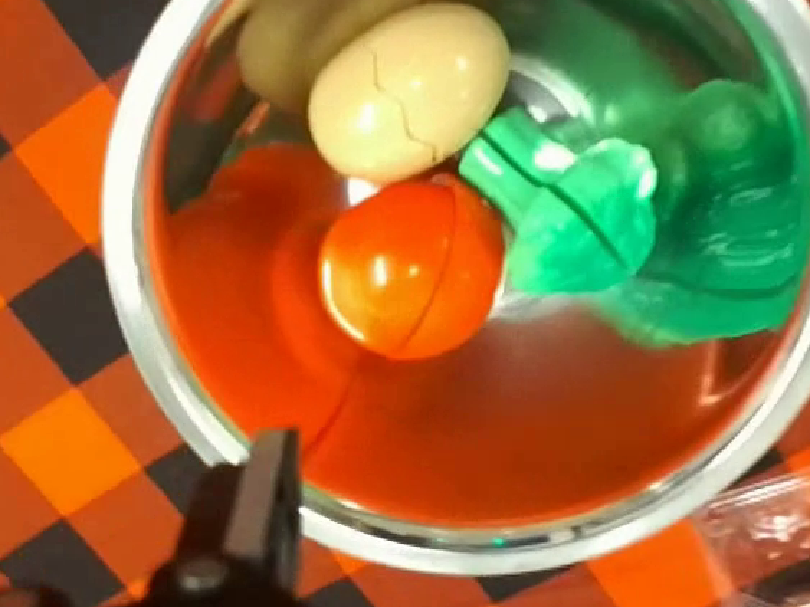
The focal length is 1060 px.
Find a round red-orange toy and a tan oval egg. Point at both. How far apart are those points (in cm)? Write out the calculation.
Round red-orange toy: at (407, 269), depth ~ 32.3 cm
Tan oval egg: at (407, 97), depth ~ 30.3 cm
Difference in the image plane ~ 4.8 cm
Depth difference = 32.3 - 30.3 = 2.0 cm
Straight-line distance = sqrt(difference in the image plane**2 + depth difference**2) = sqrt(4.8**2 + 2.0**2) = 5.2 cm
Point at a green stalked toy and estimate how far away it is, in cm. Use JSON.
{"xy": [587, 223], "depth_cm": 30.9}
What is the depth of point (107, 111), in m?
0.356
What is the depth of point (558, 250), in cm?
31.2
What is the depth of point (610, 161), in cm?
31.0
